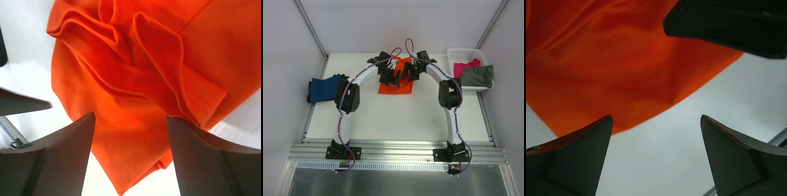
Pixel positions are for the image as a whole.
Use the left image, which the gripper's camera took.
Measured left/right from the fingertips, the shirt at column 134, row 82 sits 5 mm to the right.
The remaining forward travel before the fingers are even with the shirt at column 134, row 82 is 30 mm.
